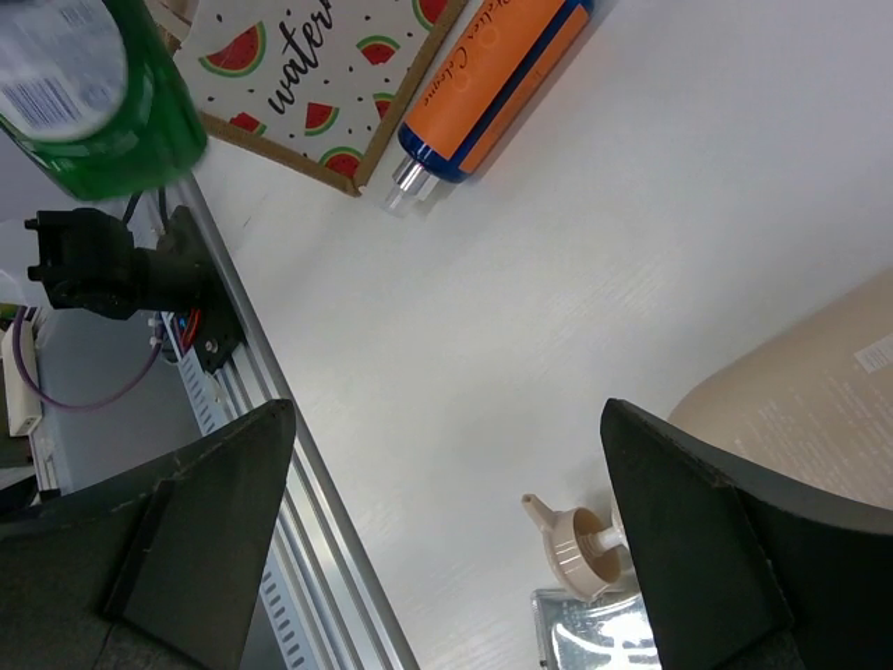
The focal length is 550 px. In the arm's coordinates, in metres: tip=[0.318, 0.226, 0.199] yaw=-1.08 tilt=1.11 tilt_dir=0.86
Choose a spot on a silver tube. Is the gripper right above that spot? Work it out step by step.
Silver tube: pixel (600, 635)
Where the gripper would land: (649, 407)
Offset right in the picture: about -0.024 m
Offset up in the picture: about -0.119 m
Picture right, in the arm's axes = (cos(yaw), sin(yaw)) = (cos(-1.08), sin(-1.08)) = (0.471, -0.882)
Picture up, in the arm's axes = (-sin(yaw), cos(yaw)) = (0.882, 0.471)
Move = offset right * picture right + offset up * picture up = -0.024 * (0.471, -0.882) + (-0.119) * (0.882, 0.471) = (-0.116, -0.035) m
Target = tip + move = (0.318, 0.226) + (-0.116, -0.035) = (0.202, 0.191) m
Distance to move = sqrt((-0.116)^2 + (-0.035)^2) = 0.121 m
Lined up (within 0.02 m)? 0.121 >= 0.02, so no
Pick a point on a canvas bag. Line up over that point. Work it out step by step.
Canvas bag: pixel (300, 70)
Where the gripper would land: (649, 407)
Offset right in the picture: about -0.208 m
Offset up in the picture: about 0.239 m
Picture right, in the arm's axes = (cos(yaw), sin(yaw)) = (cos(-1.08), sin(-1.08)) = (0.471, -0.882)
Picture up, in the arm's axes = (-sin(yaw), cos(yaw)) = (0.882, 0.471)
Move = offset right * picture right + offset up * picture up = -0.208 * (0.471, -0.882) + 0.239 * (0.882, 0.471) = (0.113, 0.296) m
Target = tip + move = (0.318, 0.226) + (0.113, 0.296) = (0.431, 0.522) m
Distance to move = sqrt(0.113^2 + 0.296^2) = 0.317 m
Lined up to begin with (within 0.02 m)? 0.317 >= 0.02, so no
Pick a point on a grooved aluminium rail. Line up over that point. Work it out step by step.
Grooved aluminium rail: pixel (329, 525)
Where the gripper would land: (649, 407)
Offset right in the picture: about -0.264 m
Offset up in the picture: about -0.096 m
Picture right, in the arm's axes = (cos(yaw), sin(yaw)) = (cos(-1.08), sin(-1.08)) = (0.471, -0.882)
Picture up, in the arm's axes = (-sin(yaw), cos(yaw)) = (0.882, 0.471)
Move = offset right * picture right + offset up * picture up = -0.264 * (0.471, -0.882) + (-0.096) * (0.882, 0.471) = (-0.209, 0.188) m
Target = tip + move = (0.318, 0.226) + (-0.209, 0.188) = (0.109, 0.414) m
Distance to move = sqrt((-0.209)^2 + 0.188^2) = 0.281 m
Lined up to begin with (within 0.02 m)? 0.281 >= 0.02, so no
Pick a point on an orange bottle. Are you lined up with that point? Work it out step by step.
Orange bottle: pixel (489, 77)
Where the gripper would land: (649, 407)
Offset right in the picture: about -0.069 m
Offset up in the picture: about 0.196 m
Picture right, in the arm's axes = (cos(yaw), sin(yaw)) = (cos(-1.08), sin(-1.08)) = (0.471, -0.882)
Picture up, in the arm's axes = (-sin(yaw), cos(yaw)) = (0.882, 0.471)
Move = offset right * picture right + offset up * picture up = -0.069 * (0.471, -0.882) + 0.196 * (0.882, 0.471) = (0.140, 0.153) m
Target = tip + move = (0.318, 0.226) + (0.140, 0.153) = (0.458, 0.379) m
Distance to move = sqrt(0.140^2 + 0.153^2) = 0.207 m
Lined up (within 0.02 m)? 0.207 >= 0.02, so no
